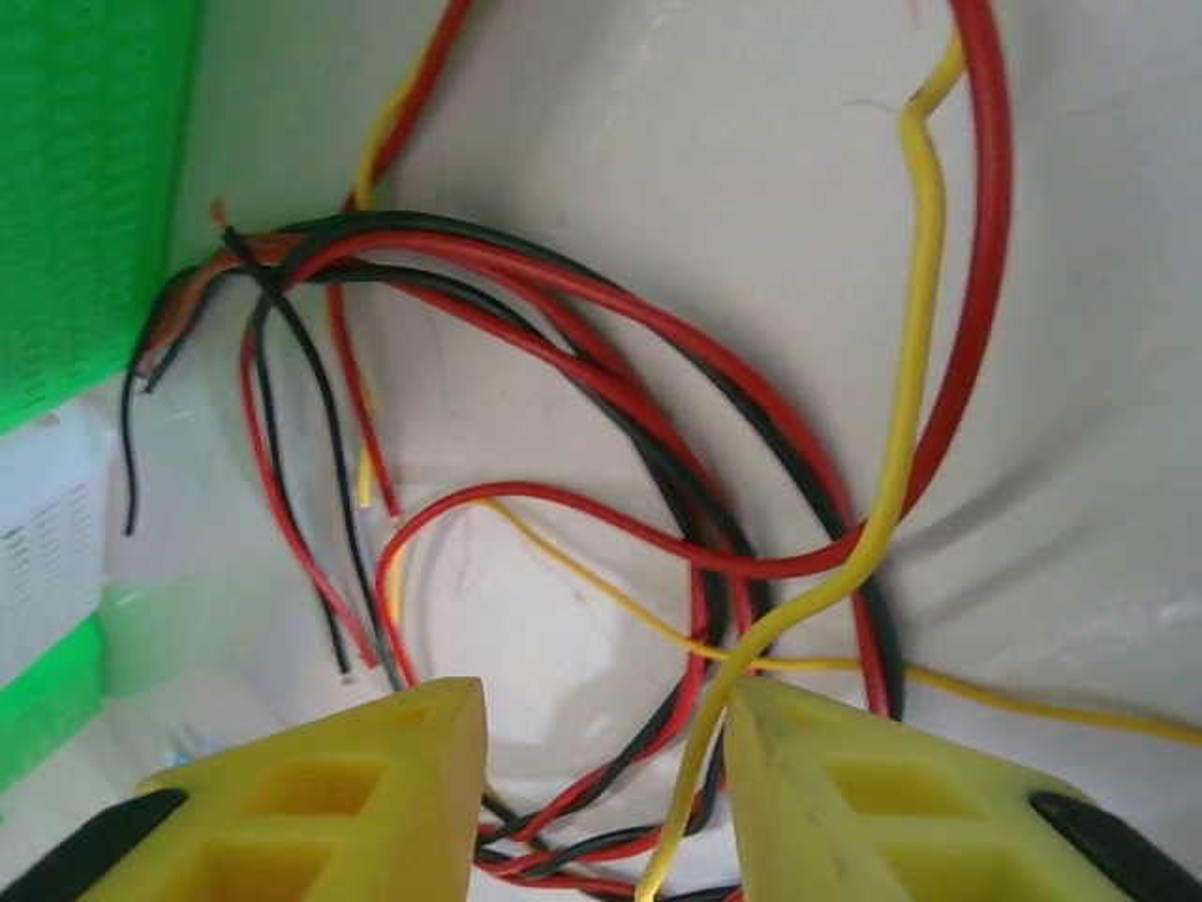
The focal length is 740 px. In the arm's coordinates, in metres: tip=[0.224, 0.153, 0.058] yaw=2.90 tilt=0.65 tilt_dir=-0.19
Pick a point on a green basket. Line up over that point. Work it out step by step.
Green basket: at (94, 70)
Going straight down, the gripper lands at: (753, 565)
Offset right in the picture: about -0.136 m
Offset up in the picture: about 0.072 m
Picture right, in the arm's axes = (cos(yaw), sin(yaw)) = (cos(2.90), sin(2.90)) = (-0.971, 0.239)
Picture up, in the arm's axes = (-sin(yaw), cos(yaw)) = (-0.239, -0.971)
Move = offset right * picture right + offset up * picture up = -0.136 * (-0.971, 0.239) + 0.072 * (-0.239, -0.971) = (0.115, -0.102) m
Goal = tip + move = (0.224, 0.153) + (0.115, -0.102) = (0.339, 0.051) m
Distance to move = sqrt(0.115^2 + (-0.102)^2) = 0.154 m
Already lined up (within 0.02 m)? 0.154 >= 0.02, so no
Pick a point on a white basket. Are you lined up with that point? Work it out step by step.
White basket: at (57, 459)
Going straight down, the gripper lands at: (753, 565)
Offset right in the picture: about -0.280 m
Offset up in the picture: about -0.065 m, ignoring height (the point only appears above the landing spot because of the viewpoint)
Picture right, in the arm's axes = (cos(yaw), sin(yaw)) = (cos(2.90), sin(2.90)) = (-0.971, 0.239)
Picture up, in the arm's axes = (-sin(yaw), cos(yaw)) = (-0.239, -0.971)
Move = offset right * picture right + offset up * picture up = -0.280 * (-0.971, 0.239) + (-0.065) * (-0.239, -0.971) = (0.287, -0.004) m
Goal = tip + move = (0.224, 0.153) + (0.287, -0.004) = (0.511, 0.149) m
Distance to move = sqrt(0.287^2 + (-0.004)^2) = 0.287 m
Lined up (within 0.02 m)? 0.287 >= 0.02, so no
